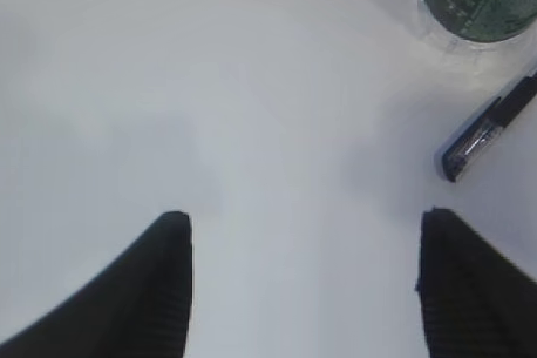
how far is the pen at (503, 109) away from the gripper tips
(Unit: cm) Roughly is fine. Leave out the unit. 20
